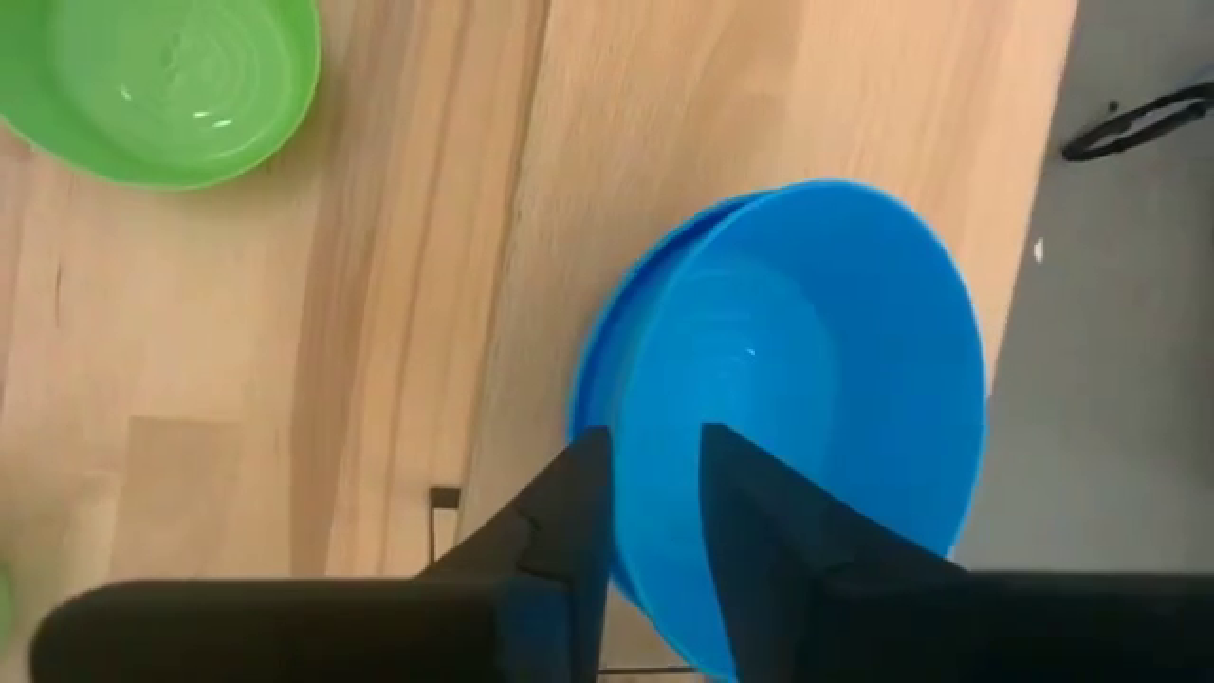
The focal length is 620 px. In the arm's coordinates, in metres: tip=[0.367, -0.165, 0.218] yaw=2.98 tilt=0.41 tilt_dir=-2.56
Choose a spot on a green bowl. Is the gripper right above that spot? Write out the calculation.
Green bowl: at (158, 88)
Where the gripper would land: (559, 387)
Offset right in the image ≈ -0.143 m
Offset up in the image ≈ 0.115 m
Image right, in the arm's axes = (cos(yaw), sin(yaw)) = (cos(2.98), sin(2.98)) = (-0.987, 0.161)
Image up, in the arm's axes = (-sin(yaw), cos(yaw)) = (-0.161, -0.987)
Move = offset right × image right + offset up × image up = -0.143 × (-0.987, 0.161) + 0.115 × (-0.161, -0.987) = (0.123, -0.137) m
Target = tip + move = (0.367, -0.165) + (0.123, -0.137) = (0.490, -0.302) m
Length of the move = √(0.123² + (-0.137)²) = 0.184 m
Lined up (within 0.02 m)? 0.184 ≥ 0.02, so no
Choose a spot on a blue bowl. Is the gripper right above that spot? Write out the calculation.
Blue bowl: at (786, 329)
Where the gripper would land: (559, 387)
Offset right in the image ≈ 0.068 m
Offset up in the image ≈ 0.017 m
Image right, in the arm's axes = (cos(yaw), sin(yaw)) = (cos(2.98), sin(2.98)) = (-0.987, 0.161)
Image up, in the arm's axes = (-sin(yaw), cos(yaw)) = (-0.161, -0.987)
Move = offset right × image right + offset up × image up = 0.068 × (-0.987, 0.161) + 0.017 × (-0.161, -0.987) = (-0.070, -0.006) m
Target = tip + move = (0.367, -0.165) + (-0.070, -0.006) = (0.297, -0.171) m
Length of the move = √((-0.070)² + (-0.006)²) = 0.070 m
Lined up (within 0.02 m)? 0.070 ≥ 0.02, so no
